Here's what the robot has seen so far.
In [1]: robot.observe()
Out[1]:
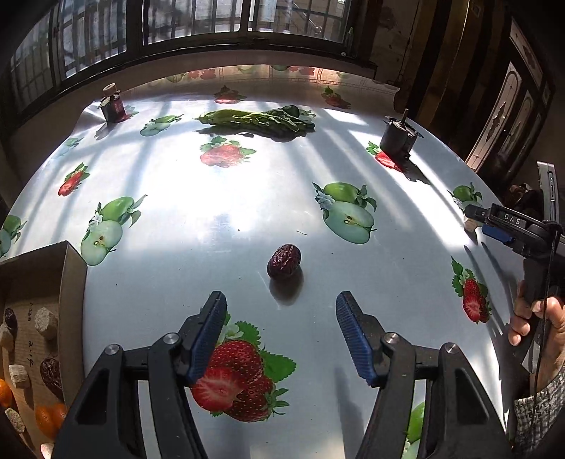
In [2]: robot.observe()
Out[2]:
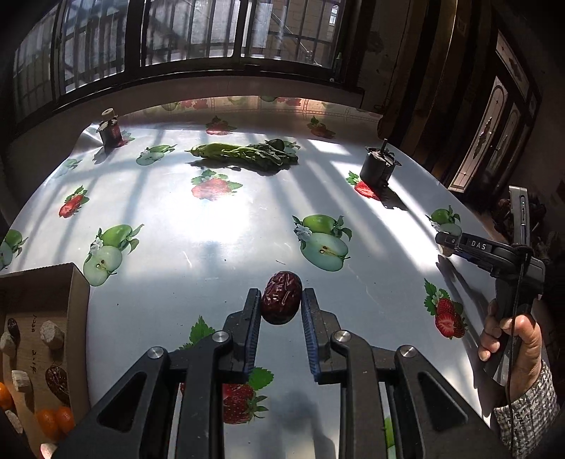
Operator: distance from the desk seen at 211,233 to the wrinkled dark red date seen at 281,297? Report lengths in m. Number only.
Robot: 0.154
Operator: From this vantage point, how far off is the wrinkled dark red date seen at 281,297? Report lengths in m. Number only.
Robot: 0.113
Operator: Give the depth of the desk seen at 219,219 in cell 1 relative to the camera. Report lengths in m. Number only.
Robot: 0.198
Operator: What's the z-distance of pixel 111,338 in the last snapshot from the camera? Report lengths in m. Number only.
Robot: 0.136
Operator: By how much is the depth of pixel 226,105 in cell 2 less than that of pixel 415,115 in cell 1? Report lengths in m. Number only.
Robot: 0.511
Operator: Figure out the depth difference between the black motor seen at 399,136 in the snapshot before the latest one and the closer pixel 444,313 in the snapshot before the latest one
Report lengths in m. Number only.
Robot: 0.133
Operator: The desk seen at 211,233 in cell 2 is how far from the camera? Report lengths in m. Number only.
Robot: 0.239
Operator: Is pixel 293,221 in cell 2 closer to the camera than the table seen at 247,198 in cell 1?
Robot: no
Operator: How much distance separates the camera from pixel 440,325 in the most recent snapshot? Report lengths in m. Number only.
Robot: 0.189
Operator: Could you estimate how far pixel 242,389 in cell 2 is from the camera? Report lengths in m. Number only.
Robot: 0.136
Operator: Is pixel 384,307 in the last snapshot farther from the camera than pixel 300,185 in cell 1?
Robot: no
